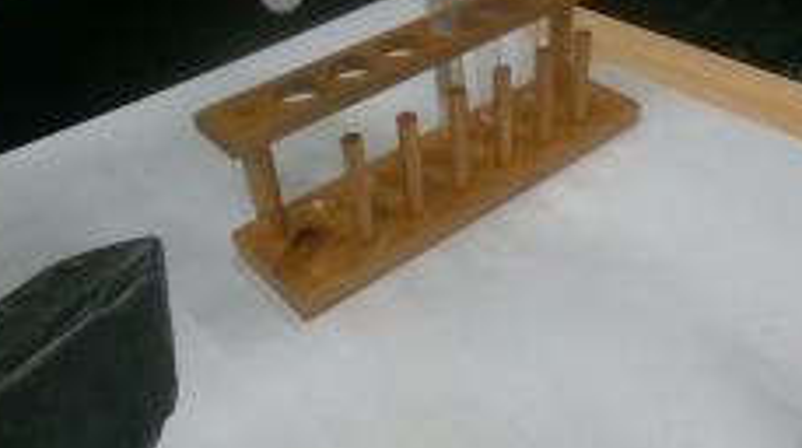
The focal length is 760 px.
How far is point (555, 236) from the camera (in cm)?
38.9
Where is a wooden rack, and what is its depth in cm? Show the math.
Location: (323, 243)
Endpoints: (257, 212), (586, 73)
Apparent size = sqrt((586 - 257)^2 + (212 - 73)^2) = 357 px
Physical size: about 19.1 cm
Depth = focal length * physical size / apparent size = 760 * 19.1 / 357 = 40.7 cm
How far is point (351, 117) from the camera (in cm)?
48.9
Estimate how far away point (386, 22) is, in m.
0.596
